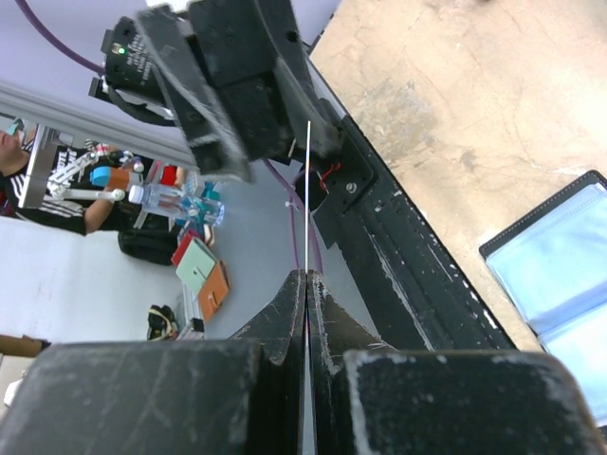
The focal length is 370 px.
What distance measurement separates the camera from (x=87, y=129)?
0.656 metres

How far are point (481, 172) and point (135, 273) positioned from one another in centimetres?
285.3

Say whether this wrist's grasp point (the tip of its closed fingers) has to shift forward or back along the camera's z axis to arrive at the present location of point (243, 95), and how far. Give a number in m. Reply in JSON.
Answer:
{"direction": "forward", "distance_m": 0.080}

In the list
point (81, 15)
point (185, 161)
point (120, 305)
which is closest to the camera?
point (81, 15)

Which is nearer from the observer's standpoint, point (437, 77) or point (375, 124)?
point (437, 77)

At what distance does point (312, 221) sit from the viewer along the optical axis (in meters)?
0.530

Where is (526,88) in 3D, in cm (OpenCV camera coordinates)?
(18.9, -12.7, 32.3)

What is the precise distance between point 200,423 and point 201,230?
81.6 cm

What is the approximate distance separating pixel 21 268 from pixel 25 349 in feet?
1.866

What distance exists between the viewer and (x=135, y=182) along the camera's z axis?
81.3cm

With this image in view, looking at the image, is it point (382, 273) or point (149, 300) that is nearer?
point (382, 273)

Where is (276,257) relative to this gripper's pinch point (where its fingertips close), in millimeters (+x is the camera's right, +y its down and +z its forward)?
(-53, 20, 437)

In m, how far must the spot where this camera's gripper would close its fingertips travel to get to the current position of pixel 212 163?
0.119

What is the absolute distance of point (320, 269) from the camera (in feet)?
1.612

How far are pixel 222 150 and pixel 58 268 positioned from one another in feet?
9.024

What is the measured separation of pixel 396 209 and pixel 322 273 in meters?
0.134

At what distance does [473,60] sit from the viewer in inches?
14.68

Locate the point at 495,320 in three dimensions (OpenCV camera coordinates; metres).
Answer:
(0.153, 0.072, 0.306)

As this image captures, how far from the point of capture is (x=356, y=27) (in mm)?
549

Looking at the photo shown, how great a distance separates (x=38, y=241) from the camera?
2475 mm

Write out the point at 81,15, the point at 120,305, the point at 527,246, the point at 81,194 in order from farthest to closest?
the point at 120,305 → the point at 81,194 → the point at 81,15 → the point at 527,246

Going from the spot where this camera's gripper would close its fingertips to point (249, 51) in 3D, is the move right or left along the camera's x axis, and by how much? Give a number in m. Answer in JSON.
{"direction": "left", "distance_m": 0.035}

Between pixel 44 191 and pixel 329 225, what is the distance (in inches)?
41.56

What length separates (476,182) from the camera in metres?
0.345

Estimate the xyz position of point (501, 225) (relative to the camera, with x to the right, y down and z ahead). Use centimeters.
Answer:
(16.3, -0.7, 31.8)

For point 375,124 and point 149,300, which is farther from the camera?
point 149,300

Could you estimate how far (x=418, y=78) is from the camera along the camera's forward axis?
16.87 inches
